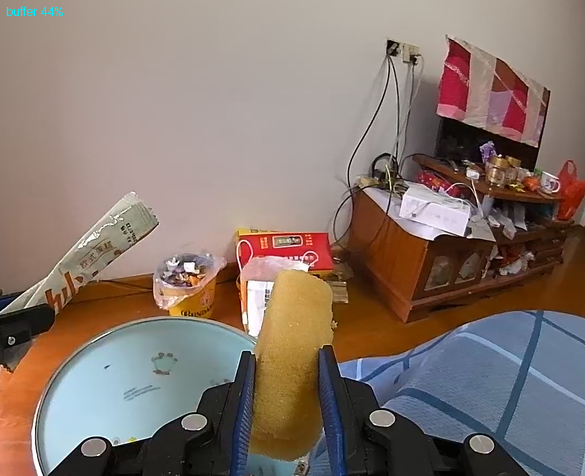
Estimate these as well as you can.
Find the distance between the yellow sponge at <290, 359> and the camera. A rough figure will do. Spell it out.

twelve centimetres

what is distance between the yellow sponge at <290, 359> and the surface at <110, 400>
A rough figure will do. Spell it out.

twenty-seven centimetres

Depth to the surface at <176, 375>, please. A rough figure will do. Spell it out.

thirty-two centimetres

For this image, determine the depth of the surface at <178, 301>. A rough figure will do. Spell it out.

one hundred four centimetres

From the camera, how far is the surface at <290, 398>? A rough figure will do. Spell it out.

eleven centimetres

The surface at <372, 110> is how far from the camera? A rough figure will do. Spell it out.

one hundred thirty-three centimetres

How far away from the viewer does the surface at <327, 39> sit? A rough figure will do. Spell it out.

one hundred fourteen centimetres

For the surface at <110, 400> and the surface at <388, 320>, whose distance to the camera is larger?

the surface at <388, 320>

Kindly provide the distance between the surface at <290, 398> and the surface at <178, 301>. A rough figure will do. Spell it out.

one hundred two centimetres

